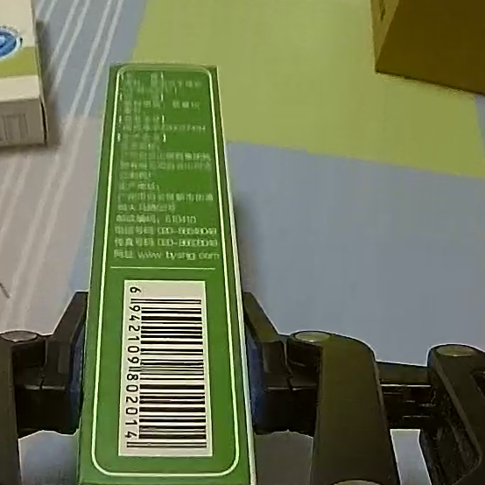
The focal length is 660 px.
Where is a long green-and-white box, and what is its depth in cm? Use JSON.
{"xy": [164, 420], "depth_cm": 9.4}
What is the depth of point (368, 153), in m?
0.24
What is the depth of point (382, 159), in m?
0.23
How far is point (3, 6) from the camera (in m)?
0.24
